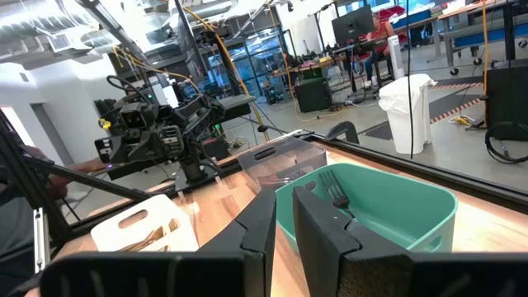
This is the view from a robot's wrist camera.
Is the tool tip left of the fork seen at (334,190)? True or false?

True.

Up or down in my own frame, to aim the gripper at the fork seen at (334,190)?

down

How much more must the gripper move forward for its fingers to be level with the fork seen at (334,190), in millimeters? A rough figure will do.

276

